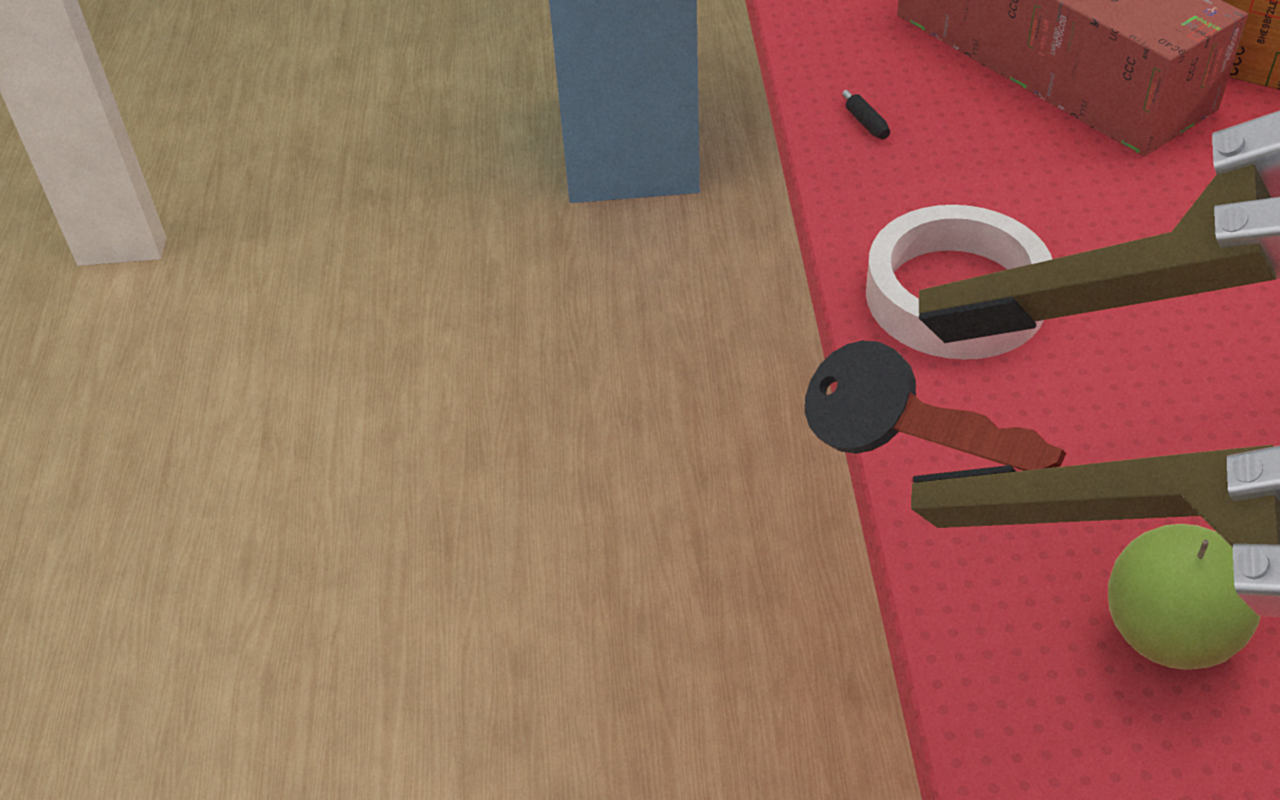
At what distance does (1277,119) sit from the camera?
239mm

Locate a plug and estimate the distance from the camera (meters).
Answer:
[866,115], 0.895 meters

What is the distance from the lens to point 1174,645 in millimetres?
598

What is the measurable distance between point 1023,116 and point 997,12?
69 mm

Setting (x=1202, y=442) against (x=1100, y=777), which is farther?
(x=1202, y=442)

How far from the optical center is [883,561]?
67.7 centimetres

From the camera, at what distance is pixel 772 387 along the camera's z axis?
1.97 meters

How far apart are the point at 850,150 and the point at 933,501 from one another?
665 millimetres

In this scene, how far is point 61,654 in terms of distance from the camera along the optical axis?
171.9 centimetres

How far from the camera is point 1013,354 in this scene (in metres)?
0.76

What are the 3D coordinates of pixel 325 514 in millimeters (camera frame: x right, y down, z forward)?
(-407, 148, 1849)

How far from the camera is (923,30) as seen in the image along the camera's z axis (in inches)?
38.32

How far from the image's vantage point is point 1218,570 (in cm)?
59.6

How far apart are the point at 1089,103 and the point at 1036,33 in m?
0.06

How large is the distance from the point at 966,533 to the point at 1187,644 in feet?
0.40

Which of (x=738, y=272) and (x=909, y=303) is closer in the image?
(x=909, y=303)

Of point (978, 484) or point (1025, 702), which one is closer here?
point (978, 484)

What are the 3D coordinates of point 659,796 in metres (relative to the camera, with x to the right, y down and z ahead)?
(0.021, 0.433, 1.560)
